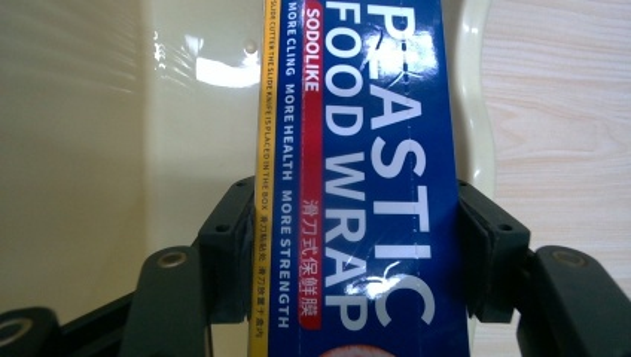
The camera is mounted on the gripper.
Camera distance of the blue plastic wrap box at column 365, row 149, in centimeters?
8.7

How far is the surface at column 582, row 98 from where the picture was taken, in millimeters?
276

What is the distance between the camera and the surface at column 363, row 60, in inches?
3.6

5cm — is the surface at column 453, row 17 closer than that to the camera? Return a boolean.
false

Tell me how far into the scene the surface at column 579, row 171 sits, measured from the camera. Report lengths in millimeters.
289

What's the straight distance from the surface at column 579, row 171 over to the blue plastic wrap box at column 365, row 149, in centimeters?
30.2

